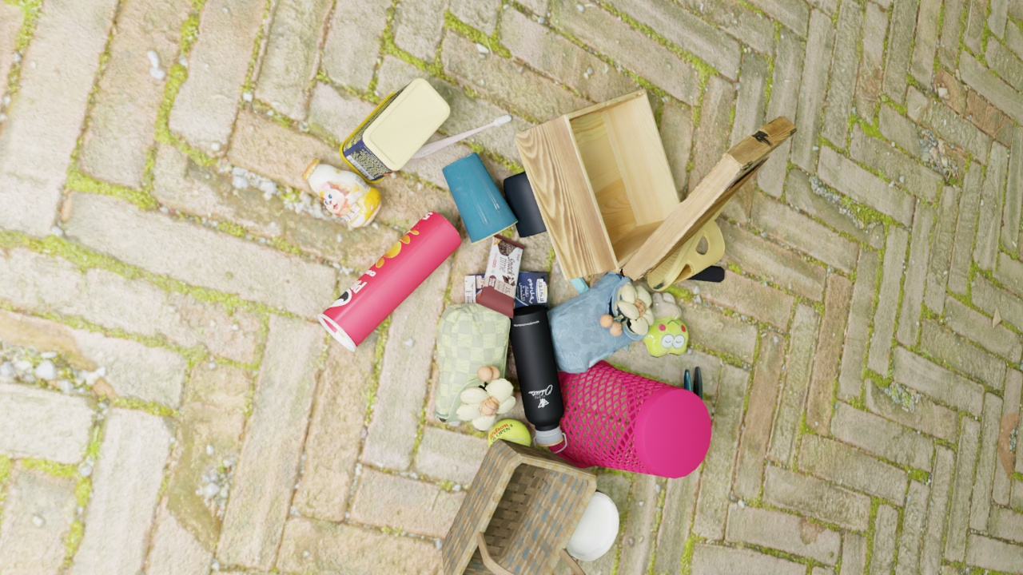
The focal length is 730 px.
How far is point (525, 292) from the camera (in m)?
1.115
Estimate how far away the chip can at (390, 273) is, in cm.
103.2
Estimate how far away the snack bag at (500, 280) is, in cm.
109.7
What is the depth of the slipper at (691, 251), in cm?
126.8
